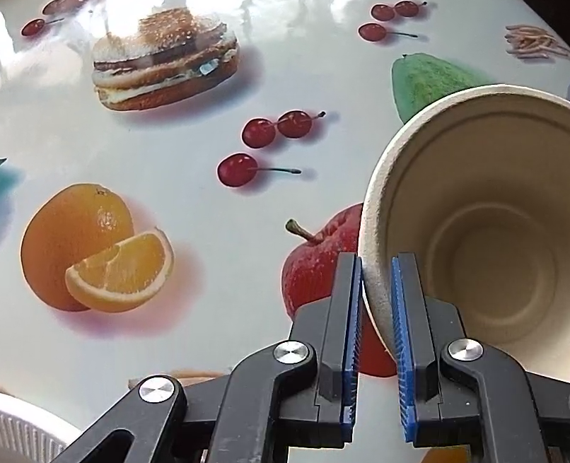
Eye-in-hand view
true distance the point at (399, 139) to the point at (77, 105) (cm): 18.9
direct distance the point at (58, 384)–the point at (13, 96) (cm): 17.3
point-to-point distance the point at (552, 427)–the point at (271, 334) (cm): 13.6
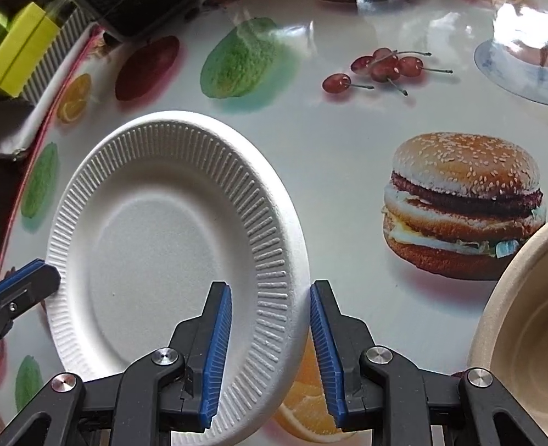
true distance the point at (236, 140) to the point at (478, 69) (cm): 16.7
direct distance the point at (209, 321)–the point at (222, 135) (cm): 8.3
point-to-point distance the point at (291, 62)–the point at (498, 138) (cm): 15.3
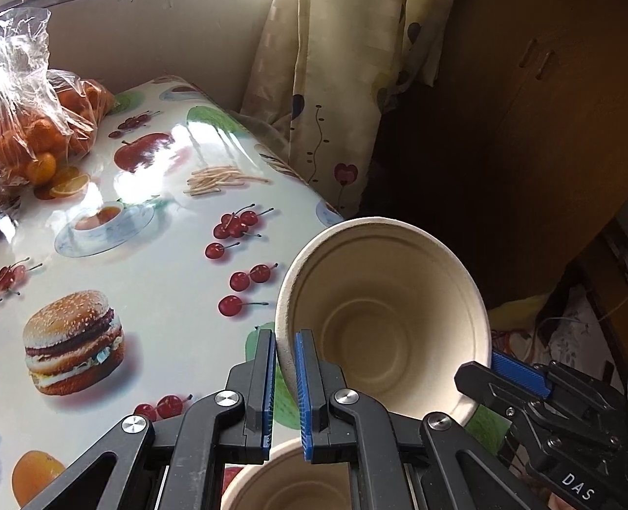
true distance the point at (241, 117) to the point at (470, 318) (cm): 66.0
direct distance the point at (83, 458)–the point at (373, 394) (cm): 16.0
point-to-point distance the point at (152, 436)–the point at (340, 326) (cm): 13.5
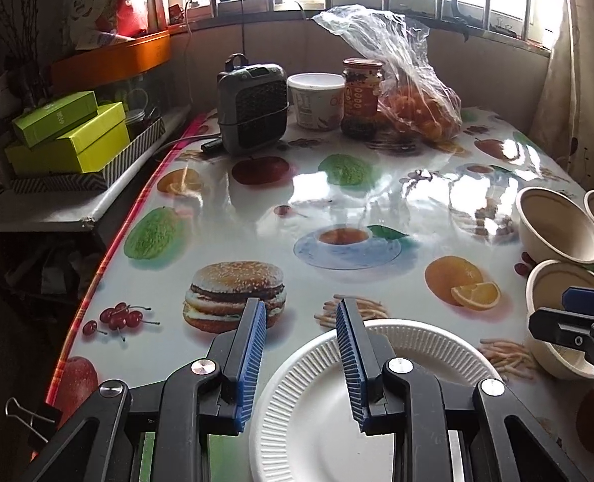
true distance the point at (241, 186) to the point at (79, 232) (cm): 28.2
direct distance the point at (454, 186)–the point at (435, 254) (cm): 15.0
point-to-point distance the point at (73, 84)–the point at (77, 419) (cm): 74.1
